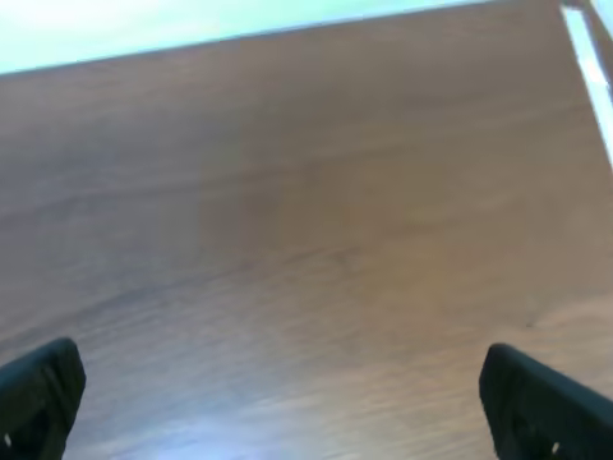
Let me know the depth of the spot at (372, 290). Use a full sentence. The spot at (372, 290) is at a depth of 406 mm.
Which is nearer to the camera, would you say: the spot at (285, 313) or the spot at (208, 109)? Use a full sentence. Measured from the camera, the closer of the spot at (285, 313) and the spot at (208, 109) is the spot at (285, 313).
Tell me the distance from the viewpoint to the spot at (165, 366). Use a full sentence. The spot at (165, 366) appears at a camera distance of 355 mm.
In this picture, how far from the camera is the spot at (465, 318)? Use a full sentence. The camera is separated from the spot at (465, 318) by 410 mm.
